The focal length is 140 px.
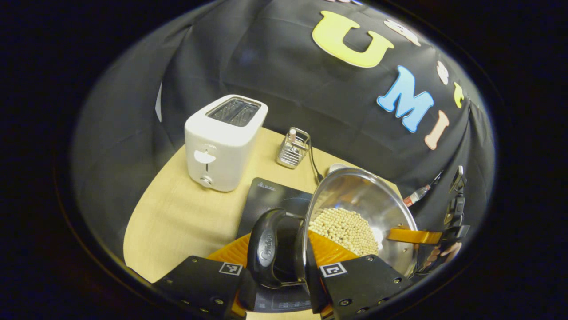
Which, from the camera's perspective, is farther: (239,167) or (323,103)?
(323,103)

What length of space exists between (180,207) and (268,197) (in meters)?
0.207

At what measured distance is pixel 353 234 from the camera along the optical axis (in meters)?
0.193

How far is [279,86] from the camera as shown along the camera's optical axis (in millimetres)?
493

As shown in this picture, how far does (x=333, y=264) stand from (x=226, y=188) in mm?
292

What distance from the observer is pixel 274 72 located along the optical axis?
445 millimetres

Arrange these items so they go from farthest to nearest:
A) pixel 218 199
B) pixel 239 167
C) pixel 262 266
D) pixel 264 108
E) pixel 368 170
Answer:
pixel 368 170, pixel 264 108, pixel 218 199, pixel 239 167, pixel 262 266

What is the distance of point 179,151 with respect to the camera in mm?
340

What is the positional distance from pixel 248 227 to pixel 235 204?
9.5cm

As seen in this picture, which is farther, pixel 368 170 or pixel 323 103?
pixel 368 170

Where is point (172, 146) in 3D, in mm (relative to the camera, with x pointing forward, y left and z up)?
(626, 641, 113)

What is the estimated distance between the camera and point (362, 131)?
0.614 m

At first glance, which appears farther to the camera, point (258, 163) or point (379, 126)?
point (379, 126)

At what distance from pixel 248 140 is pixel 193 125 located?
0.103 meters

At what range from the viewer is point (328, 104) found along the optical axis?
0.540m

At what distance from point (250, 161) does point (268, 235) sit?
36.8cm

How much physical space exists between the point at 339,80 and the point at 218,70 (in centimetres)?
50.0

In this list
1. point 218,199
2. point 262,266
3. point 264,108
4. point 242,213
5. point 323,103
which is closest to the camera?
point 262,266

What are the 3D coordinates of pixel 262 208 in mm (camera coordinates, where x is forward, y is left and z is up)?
(277, 43, -105)

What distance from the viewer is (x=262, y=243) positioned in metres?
0.082

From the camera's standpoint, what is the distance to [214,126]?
0.216 meters

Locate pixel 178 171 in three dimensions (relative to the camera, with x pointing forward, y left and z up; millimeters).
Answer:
(298, 276, -24)

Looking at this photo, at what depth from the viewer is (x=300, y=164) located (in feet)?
1.738
